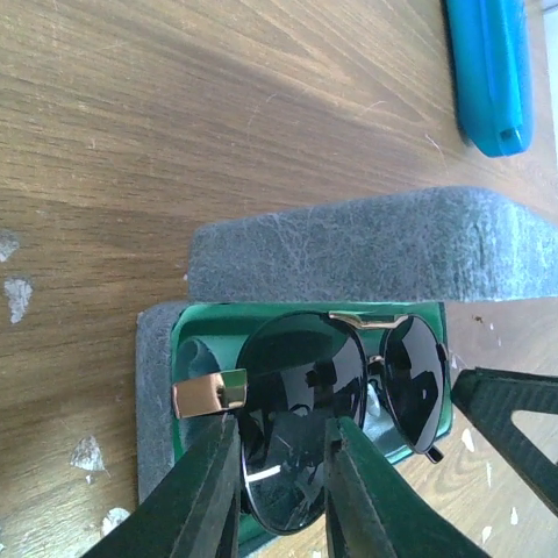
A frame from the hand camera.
the blue case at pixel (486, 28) L-R distance from jaws: 0.127m to the right
